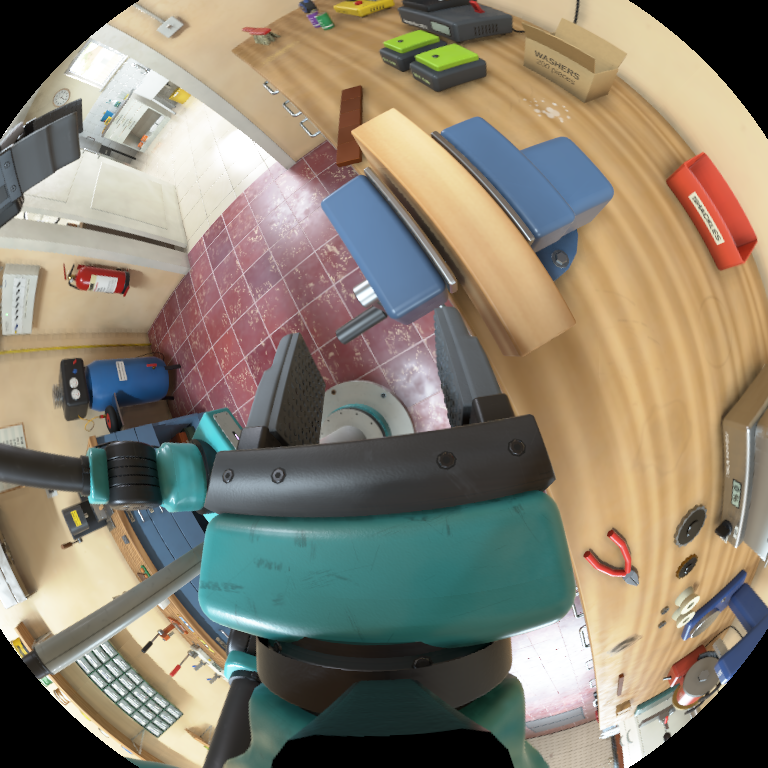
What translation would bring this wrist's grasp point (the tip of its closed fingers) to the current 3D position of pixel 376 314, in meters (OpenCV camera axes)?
(-0.004, -0.065, 0.182)

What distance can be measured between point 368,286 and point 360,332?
0.319 ft

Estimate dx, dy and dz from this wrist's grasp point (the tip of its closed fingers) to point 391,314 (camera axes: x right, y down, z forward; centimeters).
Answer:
(1.0, -2.5, 3.0)

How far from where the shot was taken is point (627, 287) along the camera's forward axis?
221 millimetres

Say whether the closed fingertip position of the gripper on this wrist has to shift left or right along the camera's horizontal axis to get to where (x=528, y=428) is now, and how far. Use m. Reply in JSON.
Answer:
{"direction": "right", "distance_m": 0.042}

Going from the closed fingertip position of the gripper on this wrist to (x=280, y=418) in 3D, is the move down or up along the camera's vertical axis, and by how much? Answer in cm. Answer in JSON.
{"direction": "down", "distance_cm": 2.8}

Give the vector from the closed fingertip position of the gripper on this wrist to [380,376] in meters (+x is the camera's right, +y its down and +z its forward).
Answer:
(-0.011, -0.018, 1.127)

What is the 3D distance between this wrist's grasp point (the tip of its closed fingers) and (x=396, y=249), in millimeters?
71

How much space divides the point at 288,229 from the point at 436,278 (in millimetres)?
1530

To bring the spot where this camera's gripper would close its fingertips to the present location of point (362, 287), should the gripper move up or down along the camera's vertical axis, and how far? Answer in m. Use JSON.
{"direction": "up", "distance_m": 0.070}

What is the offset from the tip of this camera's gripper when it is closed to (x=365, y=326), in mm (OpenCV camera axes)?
(-17, -52, 191)

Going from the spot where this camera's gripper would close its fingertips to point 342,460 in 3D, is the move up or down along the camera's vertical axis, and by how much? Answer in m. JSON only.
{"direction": "down", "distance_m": 0.035}

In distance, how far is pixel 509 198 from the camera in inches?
5.16

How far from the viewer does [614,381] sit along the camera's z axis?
240 millimetres

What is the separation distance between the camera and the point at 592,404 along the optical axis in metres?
0.251

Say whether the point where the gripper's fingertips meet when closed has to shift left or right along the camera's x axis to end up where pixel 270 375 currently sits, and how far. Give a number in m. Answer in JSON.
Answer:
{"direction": "left", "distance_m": 0.040}

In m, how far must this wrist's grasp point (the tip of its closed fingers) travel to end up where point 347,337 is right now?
0.205

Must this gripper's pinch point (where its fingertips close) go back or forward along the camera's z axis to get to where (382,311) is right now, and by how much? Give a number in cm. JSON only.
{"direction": "forward", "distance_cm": 18.1}

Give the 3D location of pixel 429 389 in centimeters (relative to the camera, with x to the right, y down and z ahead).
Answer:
(20.1, 2.4, 120.2)
